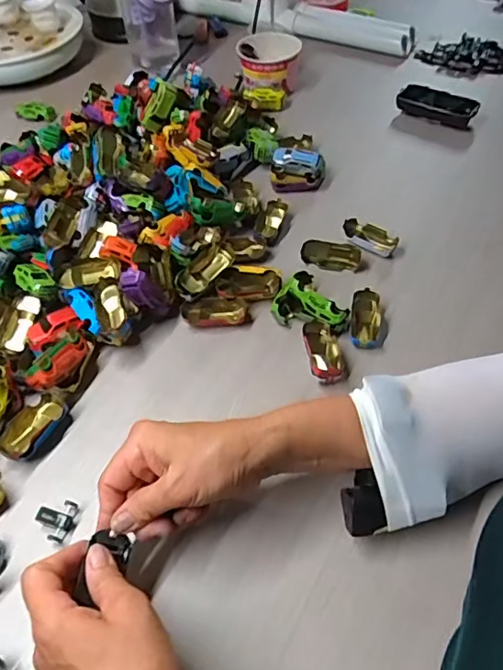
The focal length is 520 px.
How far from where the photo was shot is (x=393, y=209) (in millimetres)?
705

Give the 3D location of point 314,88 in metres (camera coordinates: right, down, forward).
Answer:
(0.094, -0.368, 0.773)

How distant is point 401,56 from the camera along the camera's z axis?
0.774m

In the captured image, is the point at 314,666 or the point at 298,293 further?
the point at 298,293

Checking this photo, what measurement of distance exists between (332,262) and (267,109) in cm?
31.7

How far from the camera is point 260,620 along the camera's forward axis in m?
0.365

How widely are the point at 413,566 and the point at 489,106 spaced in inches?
23.11

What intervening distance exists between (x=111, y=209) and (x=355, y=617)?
1.595ft

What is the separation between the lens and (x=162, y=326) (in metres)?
0.529

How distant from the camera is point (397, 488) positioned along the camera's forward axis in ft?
1.186

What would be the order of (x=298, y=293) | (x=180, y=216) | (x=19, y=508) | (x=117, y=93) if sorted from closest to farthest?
1. (x=19, y=508)
2. (x=298, y=293)
3. (x=180, y=216)
4. (x=117, y=93)

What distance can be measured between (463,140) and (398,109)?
0.097 meters

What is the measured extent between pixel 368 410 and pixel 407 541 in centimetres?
10.9

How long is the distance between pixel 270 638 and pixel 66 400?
0.264m

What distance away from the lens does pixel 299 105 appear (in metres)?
0.750

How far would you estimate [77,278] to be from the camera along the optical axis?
1.739ft

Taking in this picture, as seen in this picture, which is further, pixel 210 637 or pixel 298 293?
pixel 298 293

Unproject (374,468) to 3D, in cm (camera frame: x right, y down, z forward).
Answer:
(8.6, 9.3, 36.2)

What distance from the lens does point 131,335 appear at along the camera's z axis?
0.521m

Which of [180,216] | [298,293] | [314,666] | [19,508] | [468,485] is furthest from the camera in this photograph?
[180,216]

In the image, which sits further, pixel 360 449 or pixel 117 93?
pixel 117 93

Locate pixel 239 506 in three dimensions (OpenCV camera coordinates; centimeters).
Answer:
(-1.0, 13.6, 41.0)

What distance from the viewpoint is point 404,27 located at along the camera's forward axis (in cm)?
76.8
